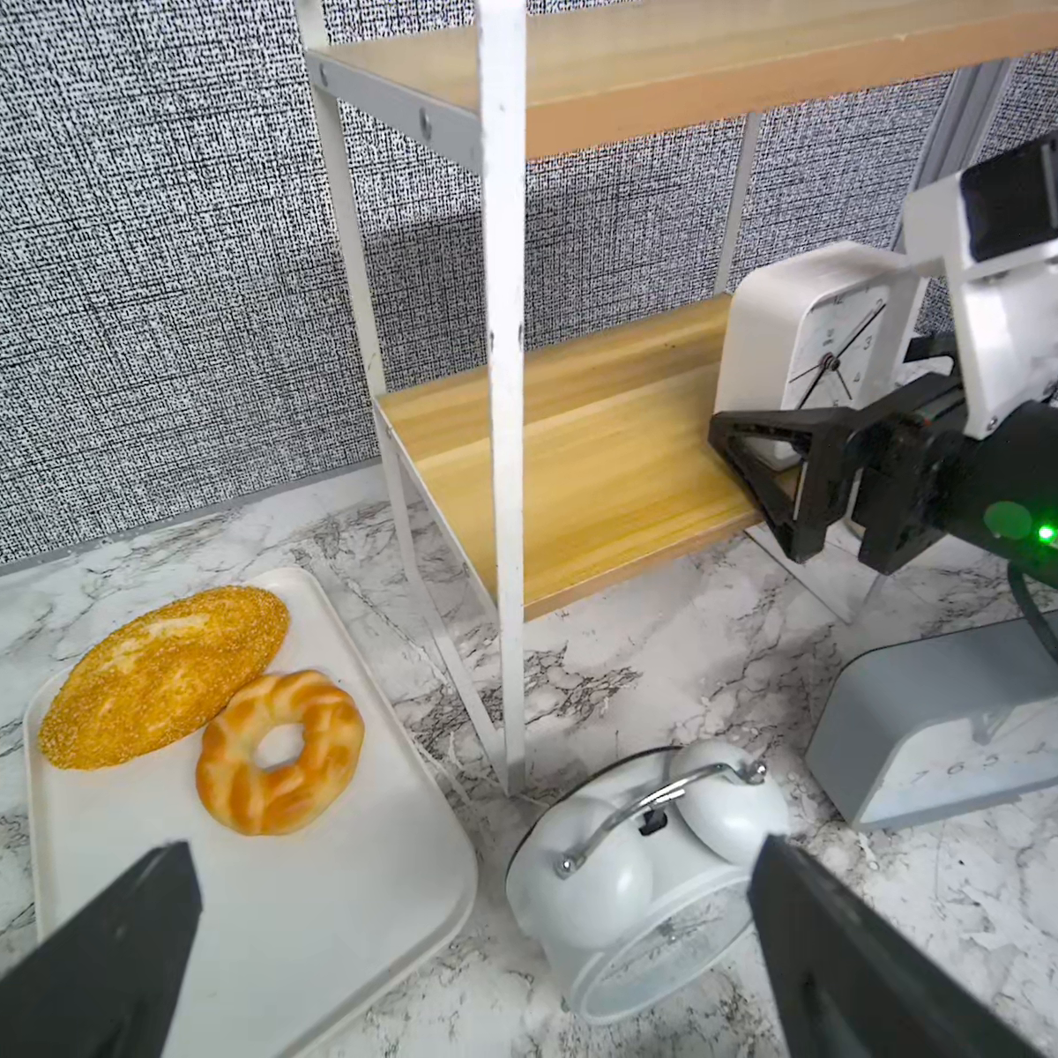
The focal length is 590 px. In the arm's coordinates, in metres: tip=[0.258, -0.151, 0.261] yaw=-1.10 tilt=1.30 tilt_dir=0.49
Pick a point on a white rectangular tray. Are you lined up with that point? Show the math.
White rectangular tray: at (331, 918)
Going straight down, the gripper lands: below the picture
Offset right in the picture ≈ -0.086 m
Offset up in the picture ≈ 0.069 m
Picture right, in the arm's axes = (cos(yaw), sin(yaw)) = (cos(-1.10), sin(-1.10)) = (0.454, -0.891)
Picture up, in the arm's axes = (-sin(yaw), cos(yaw)) = (0.891, 0.454)
Move = offset right × picture right + offset up × picture up = -0.086 × (0.454, -0.891) + 0.069 × (0.891, 0.454) = (0.022, 0.108) m
Target = tip + move = (0.258, -0.151) + (0.022, 0.108) = (0.280, -0.043) m
Distance to move = √(0.022² + 0.108²) = 0.110 m
Lined up (within 0.02 m)? 0.110 ≥ 0.02, so no
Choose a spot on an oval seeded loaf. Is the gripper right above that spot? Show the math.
Oval seeded loaf: at (163, 679)
Going straight down, the gripper lands: below the picture
Offset right in the picture ≈ -0.205 m
Offset up in the picture ≈ 0.185 m
Picture right, in the arm's axes = (cos(yaw), sin(yaw)) = (cos(-1.10), sin(-1.10)) = (0.454, -0.891)
Picture up, in the arm's axes = (-sin(yaw), cos(yaw)) = (0.891, 0.454)
Move = offset right × picture right + offset up × picture up = -0.205 × (0.454, -0.891) + 0.185 × (0.891, 0.454) = (0.072, 0.267) m
Target = tip + move = (0.258, -0.151) + (0.072, 0.267) = (0.330, 0.116) m
Distance to move = √(0.072² + 0.267²) = 0.277 m
Lined up (within 0.02 m)? 0.277 ≥ 0.02, so no
